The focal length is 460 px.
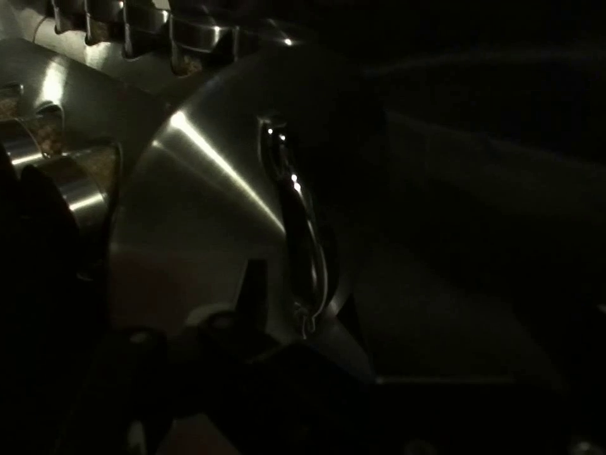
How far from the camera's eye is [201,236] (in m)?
0.188

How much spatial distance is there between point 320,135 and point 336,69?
31 millimetres

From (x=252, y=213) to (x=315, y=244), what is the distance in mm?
30

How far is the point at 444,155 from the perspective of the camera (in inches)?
14.81

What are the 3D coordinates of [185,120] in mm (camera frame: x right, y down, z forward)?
(-43, -39, 170)

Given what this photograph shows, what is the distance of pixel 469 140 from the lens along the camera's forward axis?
0.367 m

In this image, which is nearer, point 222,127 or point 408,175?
point 222,127

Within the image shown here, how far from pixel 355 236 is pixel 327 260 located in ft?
0.233

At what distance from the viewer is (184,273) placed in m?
0.188

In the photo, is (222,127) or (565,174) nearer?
(222,127)

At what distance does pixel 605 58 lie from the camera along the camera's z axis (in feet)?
1.127

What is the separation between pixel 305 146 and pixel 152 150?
73 millimetres

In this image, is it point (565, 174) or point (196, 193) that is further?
point (565, 174)

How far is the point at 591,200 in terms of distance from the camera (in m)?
0.307

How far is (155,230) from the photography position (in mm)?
176

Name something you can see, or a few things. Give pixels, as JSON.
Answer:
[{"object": "column", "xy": [90, 81]}]

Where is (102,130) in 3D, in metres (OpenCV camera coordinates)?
(-0.081, -0.039, 0.186)

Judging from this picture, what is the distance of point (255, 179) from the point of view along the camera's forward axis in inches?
7.68
